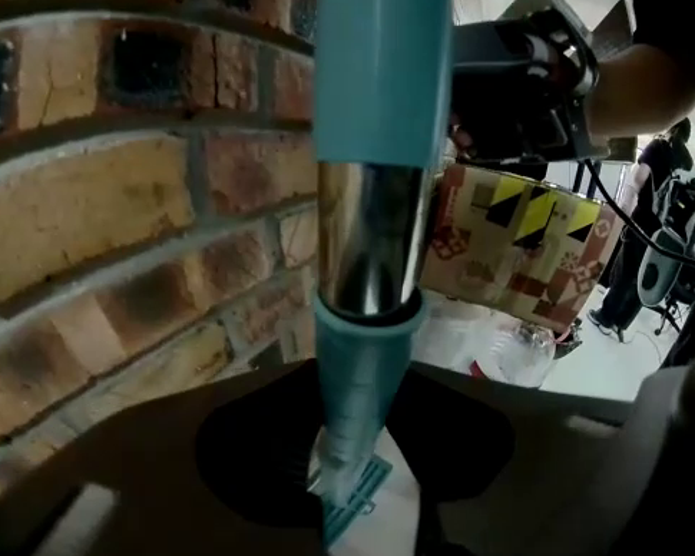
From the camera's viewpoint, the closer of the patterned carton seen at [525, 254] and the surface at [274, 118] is the surface at [274, 118].
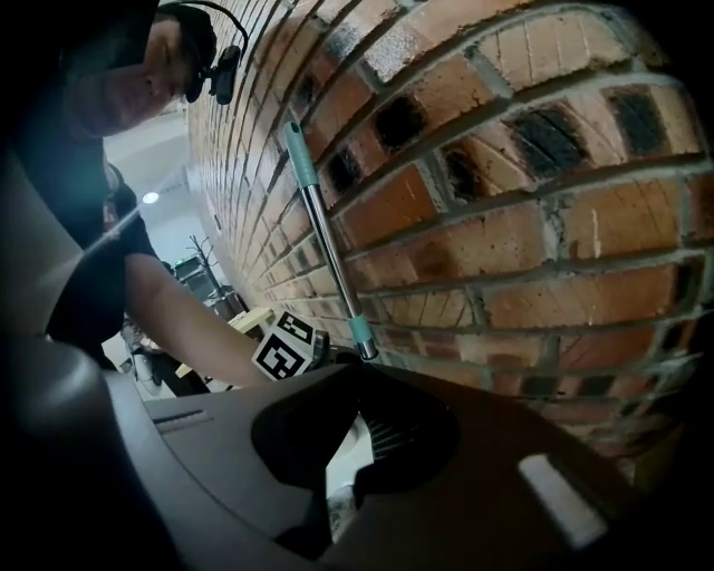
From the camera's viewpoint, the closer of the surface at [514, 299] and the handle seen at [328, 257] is the surface at [514, 299].
